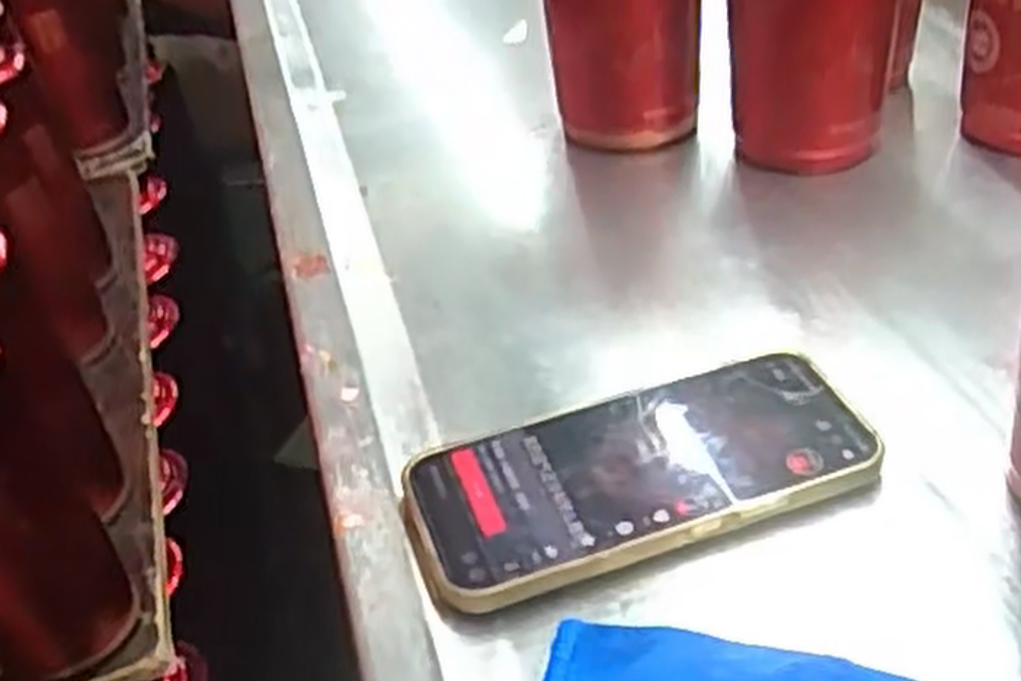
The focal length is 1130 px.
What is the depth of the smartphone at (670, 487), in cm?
39.7
